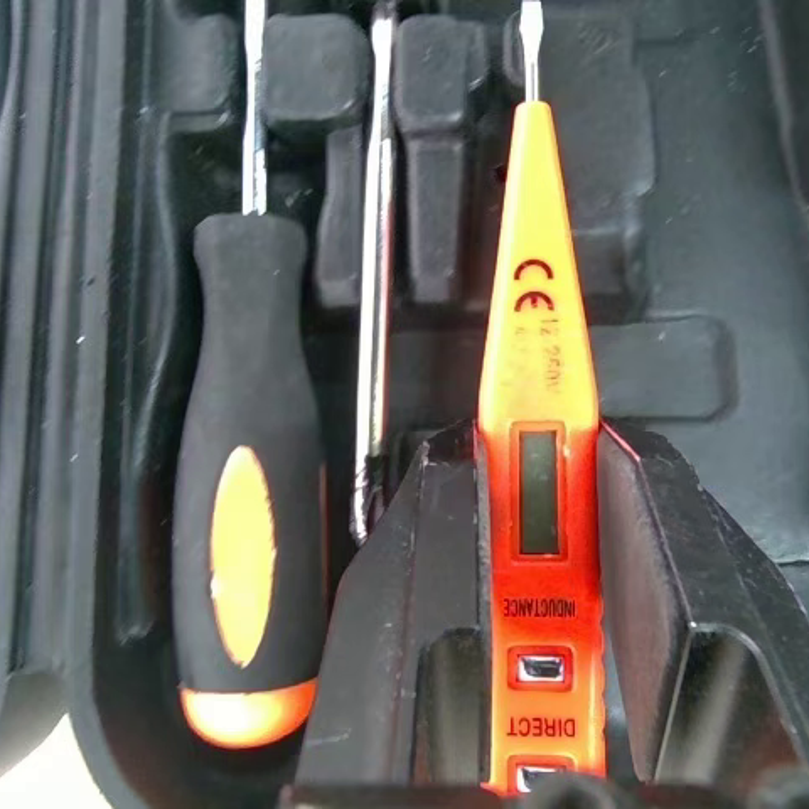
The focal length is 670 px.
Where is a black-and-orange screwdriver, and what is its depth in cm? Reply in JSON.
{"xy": [248, 555], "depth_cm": 9.7}
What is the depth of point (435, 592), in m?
0.062
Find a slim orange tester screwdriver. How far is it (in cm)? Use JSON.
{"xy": [521, 321], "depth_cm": 9.4}
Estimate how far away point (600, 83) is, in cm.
10.7
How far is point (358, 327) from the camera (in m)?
0.112
